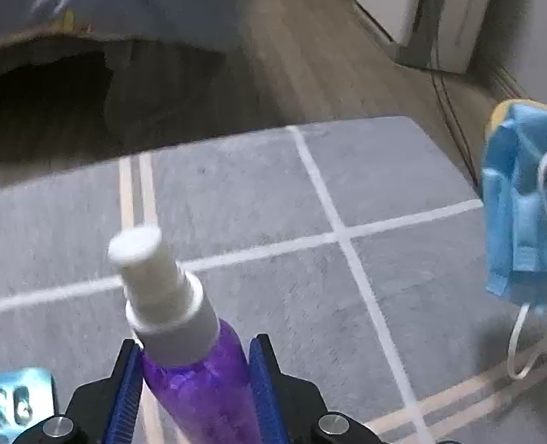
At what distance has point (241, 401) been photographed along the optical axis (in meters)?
0.110

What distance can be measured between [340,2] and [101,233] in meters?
1.289

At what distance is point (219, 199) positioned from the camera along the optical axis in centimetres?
26.2

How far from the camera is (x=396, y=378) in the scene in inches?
7.76

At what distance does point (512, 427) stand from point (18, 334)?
0.951ft

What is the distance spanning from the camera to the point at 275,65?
0.850m

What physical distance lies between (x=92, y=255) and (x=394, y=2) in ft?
3.220

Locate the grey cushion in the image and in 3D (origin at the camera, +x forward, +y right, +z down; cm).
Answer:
[42, 265], at (21.4, -14.0, 2.5)

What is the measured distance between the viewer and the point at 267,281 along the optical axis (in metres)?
0.228

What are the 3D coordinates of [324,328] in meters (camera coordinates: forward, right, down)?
(0.213, 0.029, 0.057)

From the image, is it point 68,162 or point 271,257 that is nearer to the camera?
point 271,257

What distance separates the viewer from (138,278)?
8.1cm

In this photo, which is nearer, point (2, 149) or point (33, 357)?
point (33, 357)

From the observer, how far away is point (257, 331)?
0.208 m

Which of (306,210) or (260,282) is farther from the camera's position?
(306,210)

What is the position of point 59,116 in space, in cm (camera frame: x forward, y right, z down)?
(67.0, -40.0, -21.1)

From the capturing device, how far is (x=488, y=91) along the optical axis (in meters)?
0.943

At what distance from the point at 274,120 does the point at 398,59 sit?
1.508ft
